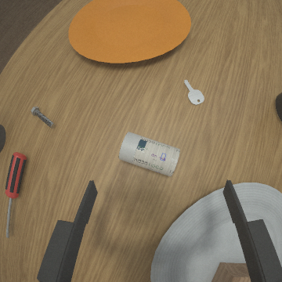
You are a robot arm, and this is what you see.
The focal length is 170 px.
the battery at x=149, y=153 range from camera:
17cm
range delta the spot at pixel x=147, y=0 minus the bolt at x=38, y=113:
4cm
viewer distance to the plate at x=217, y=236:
18cm
